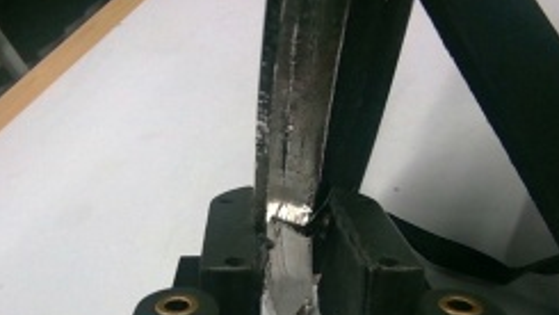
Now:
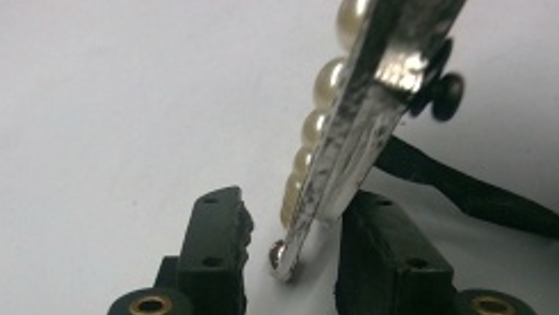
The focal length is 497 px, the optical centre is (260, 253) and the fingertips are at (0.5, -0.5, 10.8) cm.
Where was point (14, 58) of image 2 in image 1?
[82, 143]
